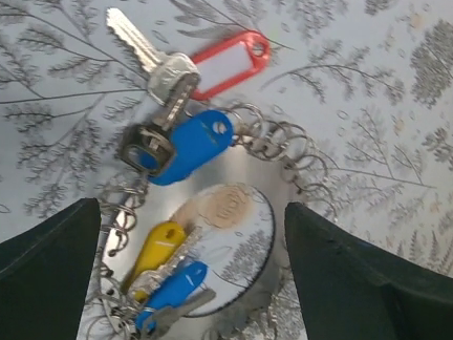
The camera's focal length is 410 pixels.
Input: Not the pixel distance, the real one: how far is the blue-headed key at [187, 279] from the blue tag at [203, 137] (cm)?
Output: 8.1 cm.
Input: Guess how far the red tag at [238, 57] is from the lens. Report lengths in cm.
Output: 20.3 cm.
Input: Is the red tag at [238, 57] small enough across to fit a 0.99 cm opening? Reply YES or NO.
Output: NO.
